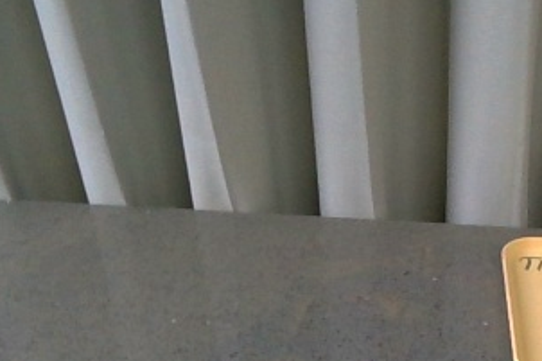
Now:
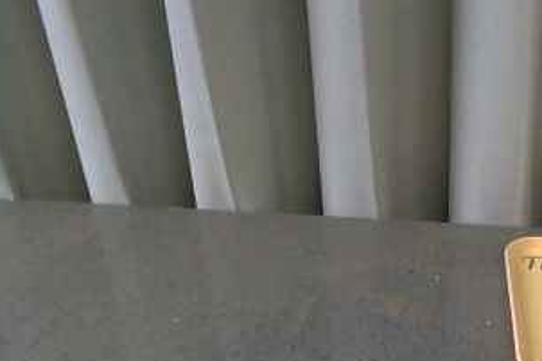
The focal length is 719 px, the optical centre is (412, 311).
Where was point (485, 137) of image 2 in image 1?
[482, 138]
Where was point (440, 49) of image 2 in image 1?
[437, 50]
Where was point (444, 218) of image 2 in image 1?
[441, 218]
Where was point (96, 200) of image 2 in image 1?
[93, 201]
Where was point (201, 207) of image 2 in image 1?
[199, 208]
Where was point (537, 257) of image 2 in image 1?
[534, 258]
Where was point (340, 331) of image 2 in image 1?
[337, 332]
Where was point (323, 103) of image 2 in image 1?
[320, 104]
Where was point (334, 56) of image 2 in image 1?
[331, 57]
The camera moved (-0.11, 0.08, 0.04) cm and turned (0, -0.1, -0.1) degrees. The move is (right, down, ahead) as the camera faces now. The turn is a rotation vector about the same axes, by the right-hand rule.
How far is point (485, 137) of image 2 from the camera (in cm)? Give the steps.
In image 1: (482, 138)
Lens distortion: small
Without the rotation = (482, 138) rotated by (0, 0.1, 0.1) degrees = (484, 138)
Shift in x = 484 - 485 = -1 px, too small to triangulate
Depth by eye ≈ 66.7 cm
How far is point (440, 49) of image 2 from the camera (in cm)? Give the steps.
In image 1: (437, 50)
Lens distortion: small
Without the rotation = (437, 50) rotated by (0, 0.1, 0.1) degrees = (439, 50)
Shift in x = 439 - 440 = -1 px, too small to triangulate
Depth by eye ≈ 66.3 cm
